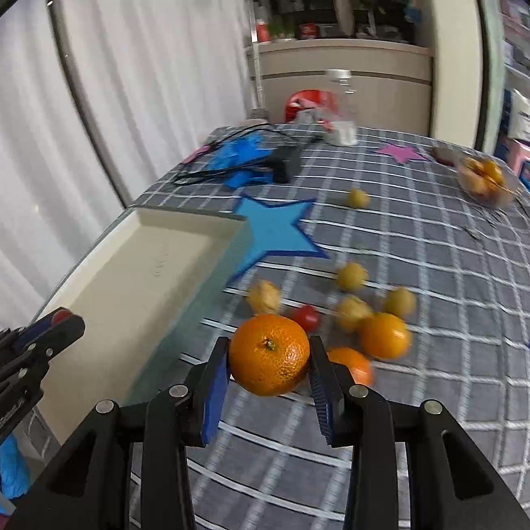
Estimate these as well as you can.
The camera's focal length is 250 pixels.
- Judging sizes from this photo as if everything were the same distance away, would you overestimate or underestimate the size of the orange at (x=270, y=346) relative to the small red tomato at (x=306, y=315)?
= overestimate
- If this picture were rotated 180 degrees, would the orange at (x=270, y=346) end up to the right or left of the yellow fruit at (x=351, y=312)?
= right
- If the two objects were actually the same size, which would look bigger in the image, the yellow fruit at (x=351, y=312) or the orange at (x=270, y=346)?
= the orange
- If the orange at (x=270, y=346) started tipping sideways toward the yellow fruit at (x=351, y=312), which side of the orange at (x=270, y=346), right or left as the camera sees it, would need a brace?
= right
